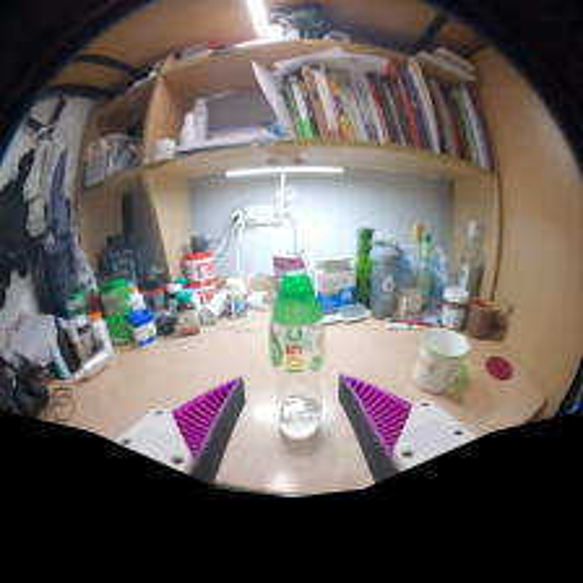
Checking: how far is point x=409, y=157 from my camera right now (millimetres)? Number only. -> 424
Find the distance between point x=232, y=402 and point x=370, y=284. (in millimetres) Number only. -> 619
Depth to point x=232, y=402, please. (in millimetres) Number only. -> 124
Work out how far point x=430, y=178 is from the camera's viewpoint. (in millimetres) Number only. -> 719
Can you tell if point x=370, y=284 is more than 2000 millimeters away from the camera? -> Nope.
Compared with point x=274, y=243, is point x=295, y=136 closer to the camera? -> Yep.
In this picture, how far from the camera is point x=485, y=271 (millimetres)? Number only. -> 505
